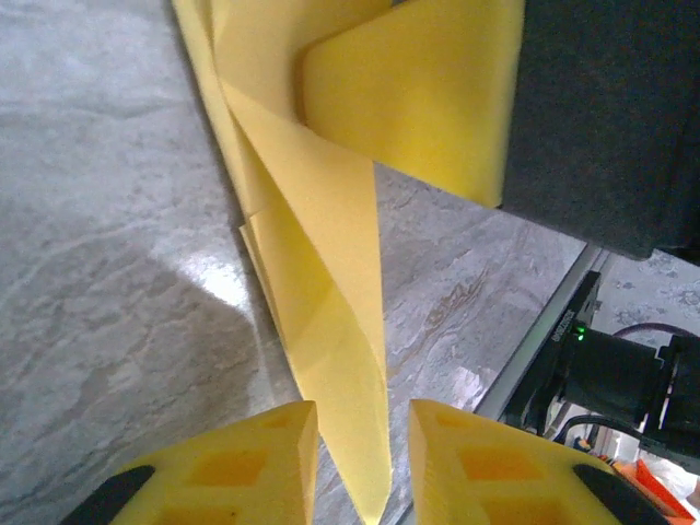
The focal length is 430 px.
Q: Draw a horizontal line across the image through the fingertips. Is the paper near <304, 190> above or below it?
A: The paper near <304, 190> appears above the fingertips in the image.
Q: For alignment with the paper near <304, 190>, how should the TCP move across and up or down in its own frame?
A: The gripper should go 1.2 cm to the left and 4.7 cm up.
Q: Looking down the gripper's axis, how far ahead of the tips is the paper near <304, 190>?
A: About 1.6 cm.
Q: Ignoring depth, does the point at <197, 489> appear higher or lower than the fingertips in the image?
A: In the image, the point at <197, 489> appears lower than the fingertips.
